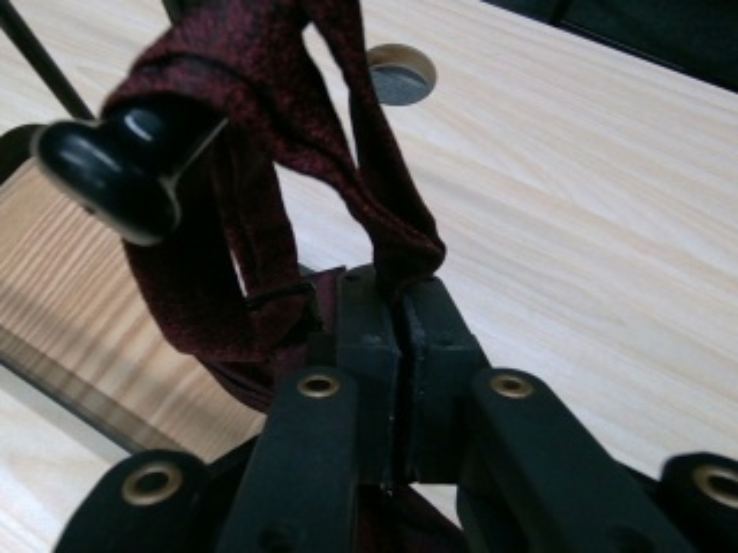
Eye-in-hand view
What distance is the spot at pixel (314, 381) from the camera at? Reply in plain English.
From the viewpoint of this photo, the spot at pixel (314, 381) is 7.4 cm away.
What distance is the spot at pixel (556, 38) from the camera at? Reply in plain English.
From the viewpoint of this photo, the spot at pixel (556, 38) is 32.8 cm away.
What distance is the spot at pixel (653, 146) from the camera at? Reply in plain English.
From the viewpoint of this photo, the spot at pixel (653, 146) is 29.8 cm away.
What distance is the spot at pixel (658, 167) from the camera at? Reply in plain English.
From the viewpoint of this photo, the spot at pixel (658, 167) is 29.2 cm away.
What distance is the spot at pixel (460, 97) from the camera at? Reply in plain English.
From the viewpoint of this photo, the spot at pixel (460, 97) is 30.3 cm away.
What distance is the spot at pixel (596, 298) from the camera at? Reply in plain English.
From the viewpoint of this photo, the spot at pixel (596, 298) is 25.7 cm away.
